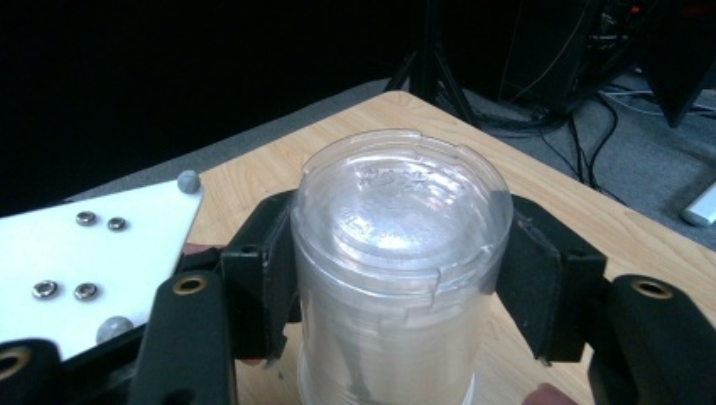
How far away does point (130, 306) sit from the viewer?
8.7 cm

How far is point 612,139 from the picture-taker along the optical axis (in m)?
1.406

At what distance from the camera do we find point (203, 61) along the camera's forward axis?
105.6 centimetres

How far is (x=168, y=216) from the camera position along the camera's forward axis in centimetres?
11.0

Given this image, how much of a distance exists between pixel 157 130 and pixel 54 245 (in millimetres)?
1149

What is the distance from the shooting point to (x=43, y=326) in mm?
79

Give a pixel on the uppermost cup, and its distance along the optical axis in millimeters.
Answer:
(402, 245), 79 millimeters

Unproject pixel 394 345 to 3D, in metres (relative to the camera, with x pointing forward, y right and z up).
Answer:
(0.082, 0.008, -0.032)

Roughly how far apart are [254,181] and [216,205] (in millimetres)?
46

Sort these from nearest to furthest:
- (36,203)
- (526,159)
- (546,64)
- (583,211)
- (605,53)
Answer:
1. (583,211)
2. (526,159)
3. (36,203)
4. (546,64)
5. (605,53)

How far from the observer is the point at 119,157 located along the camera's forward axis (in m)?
1.073

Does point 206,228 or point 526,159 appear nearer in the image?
point 206,228

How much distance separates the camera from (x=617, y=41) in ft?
4.574

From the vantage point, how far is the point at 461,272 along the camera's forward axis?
0.077 metres

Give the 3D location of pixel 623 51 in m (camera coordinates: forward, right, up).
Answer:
(1.486, 1.088, 0.614)

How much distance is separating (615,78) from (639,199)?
688mm

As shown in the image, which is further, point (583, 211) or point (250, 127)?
point (250, 127)

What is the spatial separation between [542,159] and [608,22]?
609 mm
